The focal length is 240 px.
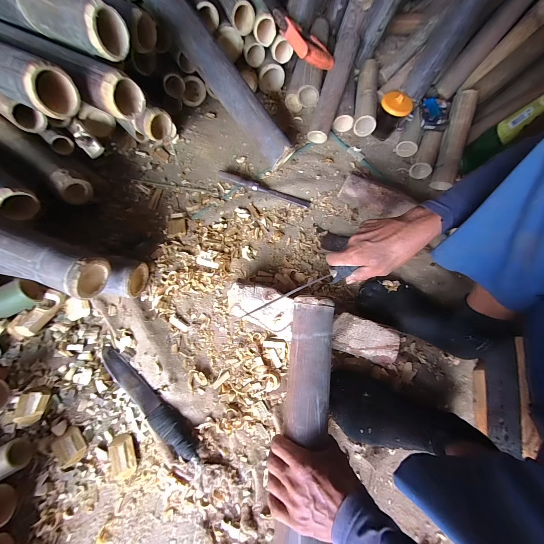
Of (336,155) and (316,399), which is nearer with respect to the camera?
(316,399)

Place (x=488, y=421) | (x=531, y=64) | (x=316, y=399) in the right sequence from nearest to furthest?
(x=316, y=399)
(x=488, y=421)
(x=531, y=64)

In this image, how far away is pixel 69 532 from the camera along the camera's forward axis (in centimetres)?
37.8

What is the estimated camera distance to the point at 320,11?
836mm

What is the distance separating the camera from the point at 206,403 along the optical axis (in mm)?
438

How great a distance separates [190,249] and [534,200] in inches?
21.35

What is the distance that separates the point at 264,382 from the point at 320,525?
0.672ft

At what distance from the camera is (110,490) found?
397 millimetres

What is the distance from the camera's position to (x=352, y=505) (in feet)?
0.940

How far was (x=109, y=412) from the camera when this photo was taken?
0.433 metres

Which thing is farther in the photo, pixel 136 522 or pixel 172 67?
pixel 172 67

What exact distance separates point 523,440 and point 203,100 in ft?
3.322

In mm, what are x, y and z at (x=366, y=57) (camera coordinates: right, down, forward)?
(282, -642, 705)

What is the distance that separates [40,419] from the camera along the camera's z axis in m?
0.416

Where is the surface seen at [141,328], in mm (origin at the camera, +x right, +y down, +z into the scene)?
(-261, 113, 469)

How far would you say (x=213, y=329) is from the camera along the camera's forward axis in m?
0.486

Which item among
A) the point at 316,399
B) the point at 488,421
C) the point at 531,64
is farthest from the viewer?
the point at 531,64

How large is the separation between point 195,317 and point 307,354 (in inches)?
9.82

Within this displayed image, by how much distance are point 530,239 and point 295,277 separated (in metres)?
0.358

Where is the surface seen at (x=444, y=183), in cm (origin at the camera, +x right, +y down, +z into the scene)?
(42.8, -22.0, 58.6)

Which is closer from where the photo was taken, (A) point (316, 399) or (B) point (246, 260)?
(A) point (316, 399)

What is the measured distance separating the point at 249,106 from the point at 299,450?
0.663m

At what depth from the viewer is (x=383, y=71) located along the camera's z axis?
709 mm
